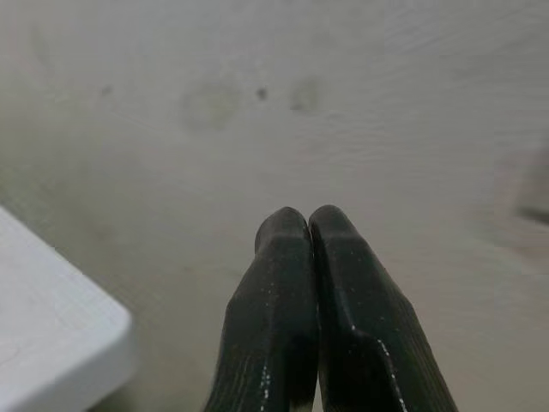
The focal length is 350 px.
1. i need the depth for the spot at pixel (37, 341)
Reply in plain English.
The depth is 22.0 centimeters.
2. As seen in the photo, which lies farther from the camera: the spot at pixel (280, 116) or the spot at pixel (175, 42)? Reply in plain English.
The spot at pixel (175, 42).
3. What's the distance to the spot at pixel (53, 257) from the camera position? Reply in plain English.
I'd estimate 29.7 centimeters.
4. What's the range from the camera to the spot at pixel (209, 49)? Reply in plain English.
Close to 27.6 centimeters.
